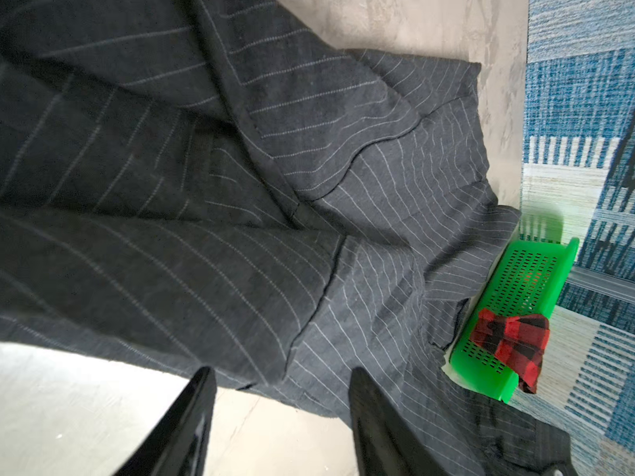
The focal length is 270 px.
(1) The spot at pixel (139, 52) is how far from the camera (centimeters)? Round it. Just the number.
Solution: 8
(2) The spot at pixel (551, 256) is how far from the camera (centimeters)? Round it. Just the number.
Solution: 60
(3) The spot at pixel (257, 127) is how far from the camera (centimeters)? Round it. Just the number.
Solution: 12
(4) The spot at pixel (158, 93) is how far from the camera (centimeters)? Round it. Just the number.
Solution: 9
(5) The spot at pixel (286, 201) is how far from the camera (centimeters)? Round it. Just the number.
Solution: 15
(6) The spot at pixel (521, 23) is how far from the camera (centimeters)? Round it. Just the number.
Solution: 35
